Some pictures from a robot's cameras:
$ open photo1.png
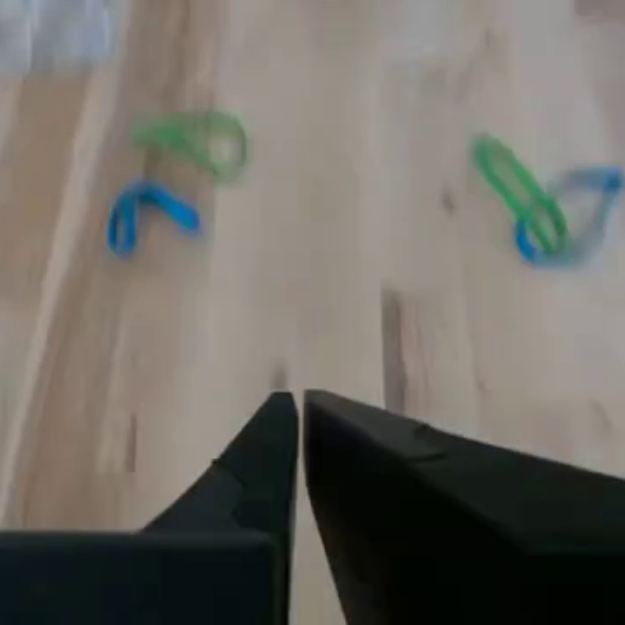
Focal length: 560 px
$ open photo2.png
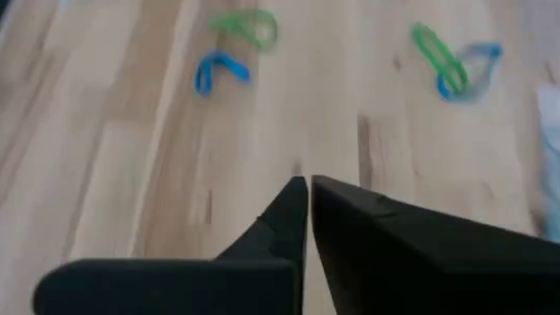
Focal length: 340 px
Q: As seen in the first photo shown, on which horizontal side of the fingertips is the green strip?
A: right
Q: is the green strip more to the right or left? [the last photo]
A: right
